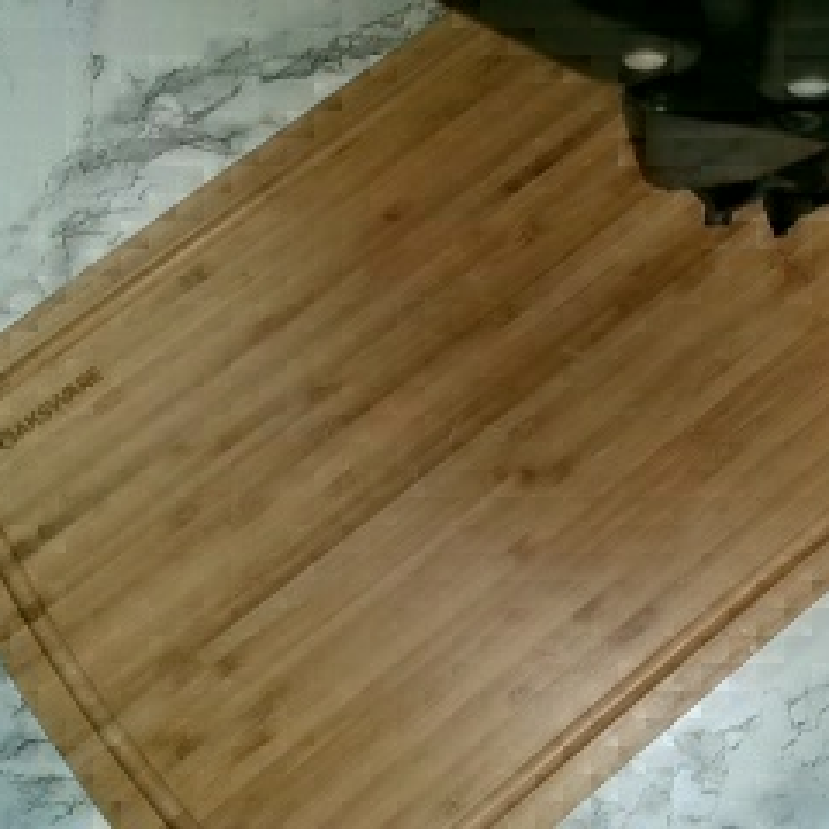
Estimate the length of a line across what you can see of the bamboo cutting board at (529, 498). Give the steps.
True size ≈ 29.5 cm
Edges: (270, 140), (684, 711)
Size in pixels = sqrt((684 - 270)^2 + (711 - 140)^2) = 705 px
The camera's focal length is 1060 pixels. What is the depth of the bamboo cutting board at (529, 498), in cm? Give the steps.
Depth = focal length * true size / size in pixels = 1060 * 29.5 / 705 = 44.4 cm
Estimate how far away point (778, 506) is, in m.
0.424
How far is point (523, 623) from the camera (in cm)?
41.6
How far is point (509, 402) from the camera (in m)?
0.435
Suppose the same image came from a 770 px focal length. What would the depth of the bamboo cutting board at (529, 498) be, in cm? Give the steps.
Depth = focal length * true size / size in pixels = 770 * 29.5 / 705 = 32.2 cm
